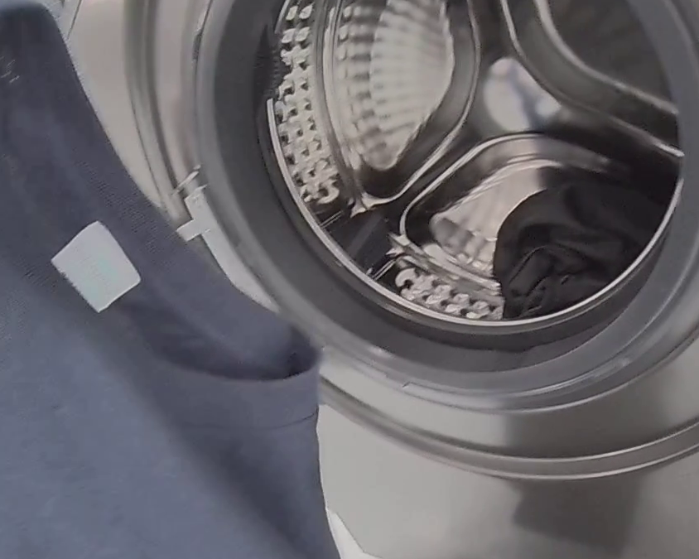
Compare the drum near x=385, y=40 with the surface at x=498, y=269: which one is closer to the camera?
the surface at x=498, y=269

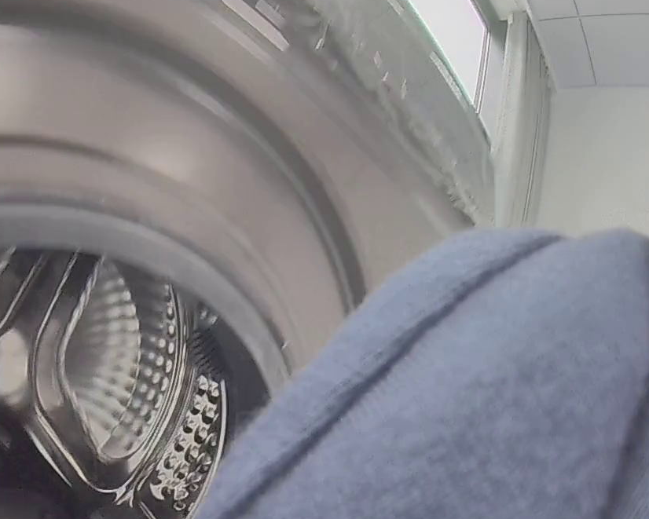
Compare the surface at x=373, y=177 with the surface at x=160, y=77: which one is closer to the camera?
the surface at x=160, y=77

